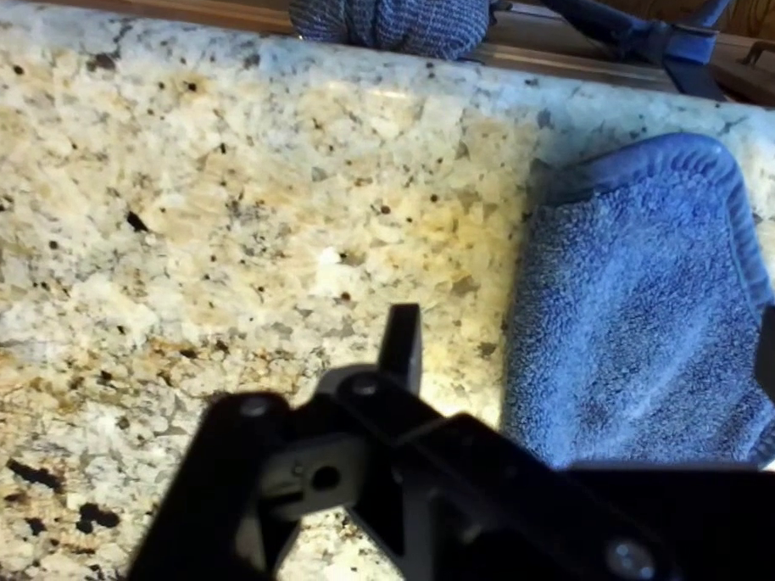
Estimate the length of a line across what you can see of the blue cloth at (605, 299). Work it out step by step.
Real size ~ 12.0 cm
Opposite edges: (514, 301), (774, 298)
Size in pixels = sqrt((774 - 514)**2 + (301 - 298)**2) = 260 px
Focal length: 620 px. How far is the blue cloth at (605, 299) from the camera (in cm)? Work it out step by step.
Depth = focal length * real size / size in pixels = 620 * 12.0 / 260 = 28.6 cm
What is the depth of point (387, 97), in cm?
25.0
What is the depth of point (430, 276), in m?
0.29
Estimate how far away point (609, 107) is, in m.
0.26
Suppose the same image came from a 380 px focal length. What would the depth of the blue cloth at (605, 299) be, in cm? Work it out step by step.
Depth = focal length * real size / size in pixels = 380 * 12.0 / 260 = 17.5 cm
